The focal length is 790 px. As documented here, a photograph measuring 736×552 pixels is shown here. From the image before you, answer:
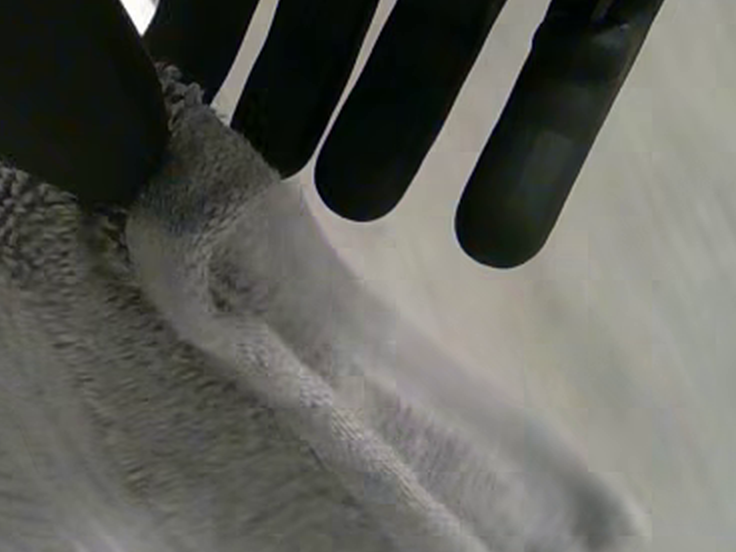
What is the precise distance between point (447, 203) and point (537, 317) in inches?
4.11

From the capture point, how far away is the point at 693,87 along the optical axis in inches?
21.71

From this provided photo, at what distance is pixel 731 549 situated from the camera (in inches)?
21.62

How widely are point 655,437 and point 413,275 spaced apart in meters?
0.196

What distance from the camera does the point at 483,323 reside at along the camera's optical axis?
0.592 meters

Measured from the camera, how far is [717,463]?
0.551 metres

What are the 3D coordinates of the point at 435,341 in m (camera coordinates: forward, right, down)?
(0.603, 0.048, 0.048)

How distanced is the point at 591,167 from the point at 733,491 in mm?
230

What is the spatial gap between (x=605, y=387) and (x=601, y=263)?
85 mm

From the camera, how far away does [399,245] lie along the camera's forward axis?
2.001ft

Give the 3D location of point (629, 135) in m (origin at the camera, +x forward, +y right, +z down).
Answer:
(0.563, 0.177, -0.097)

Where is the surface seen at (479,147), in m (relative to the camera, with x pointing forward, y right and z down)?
(0.592, 0.080, -0.095)

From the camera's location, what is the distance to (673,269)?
0.557 meters

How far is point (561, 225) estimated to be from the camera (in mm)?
576

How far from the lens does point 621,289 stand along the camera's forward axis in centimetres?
56.6

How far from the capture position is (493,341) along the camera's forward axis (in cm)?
59.1

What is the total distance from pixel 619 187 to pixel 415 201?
14.2 cm

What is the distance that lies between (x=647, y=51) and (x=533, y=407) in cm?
25.8
